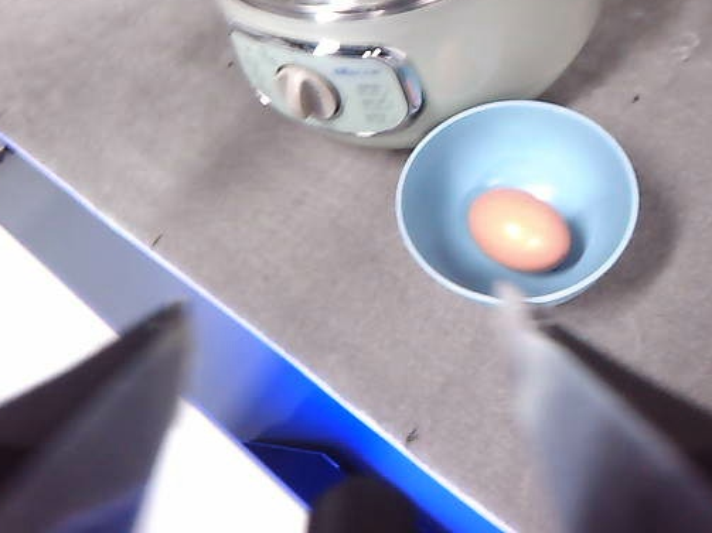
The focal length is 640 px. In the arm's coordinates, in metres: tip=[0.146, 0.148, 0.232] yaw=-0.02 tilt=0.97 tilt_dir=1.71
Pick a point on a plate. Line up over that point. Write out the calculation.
Plate: pixel (432, 236)
Where the gripper would land: (445, 489)
Error right in the picture ≈ 0.004 m
Error up in the picture ≈ 0.125 m
Picture right, in the arm's axes = (cos(yaw), sin(yaw)) = (cos(-0.02), sin(-0.02)) = (1.000, -0.020)
Picture up, in the arm's axes = (-sin(yaw), cos(yaw)) = (0.020, 1.000)
Move = error right × picture right + error up × picture up = 0.004 × (1.000, -0.020) + 0.125 × (0.020, 1.000) = (0.007, 0.125) m
New position = tip + move = (0.146, 0.148) + (0.007, 0.125) = (0.153, 0.273) m
Distance to move = √(0.007² + 0.125²) = 0.125 m
Lined up already (within 0.02 m)? 0.125 ≥ 0.02, so no
